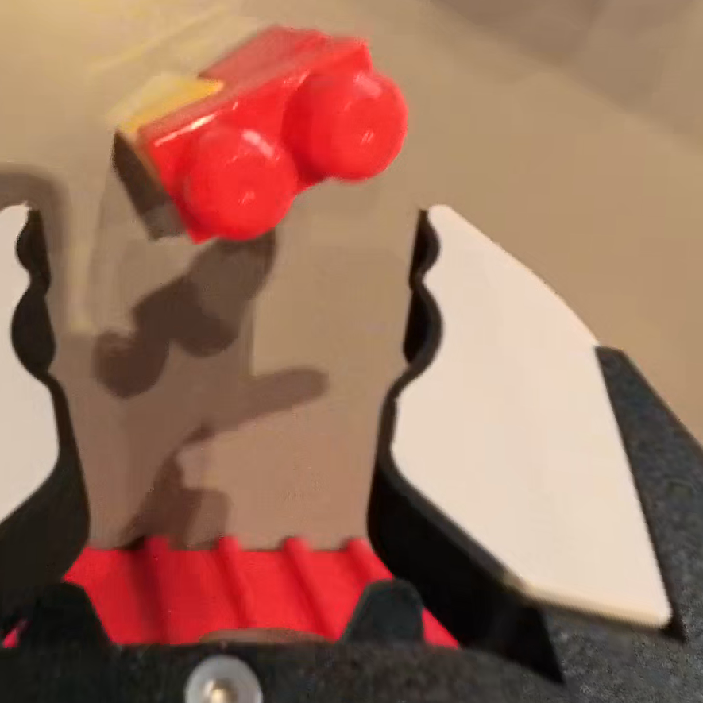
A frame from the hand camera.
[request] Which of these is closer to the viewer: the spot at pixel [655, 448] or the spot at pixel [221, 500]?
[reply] the spot at pixel [655, 448]
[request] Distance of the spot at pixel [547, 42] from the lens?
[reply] 252 millimeters
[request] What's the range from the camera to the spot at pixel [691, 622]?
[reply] 70 millimeters
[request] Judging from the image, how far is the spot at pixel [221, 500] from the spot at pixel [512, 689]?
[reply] 234 millimeters
